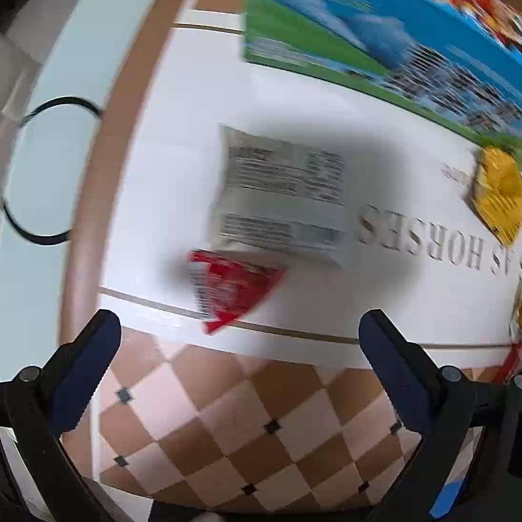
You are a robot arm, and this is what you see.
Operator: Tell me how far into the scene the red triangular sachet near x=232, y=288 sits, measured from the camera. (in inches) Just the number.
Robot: 7.5
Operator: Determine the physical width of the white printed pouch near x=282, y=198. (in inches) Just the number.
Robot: 3.6
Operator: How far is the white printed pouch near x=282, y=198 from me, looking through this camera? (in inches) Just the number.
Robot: 8.0
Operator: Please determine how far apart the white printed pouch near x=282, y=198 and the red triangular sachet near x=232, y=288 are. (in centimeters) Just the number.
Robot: 7.1
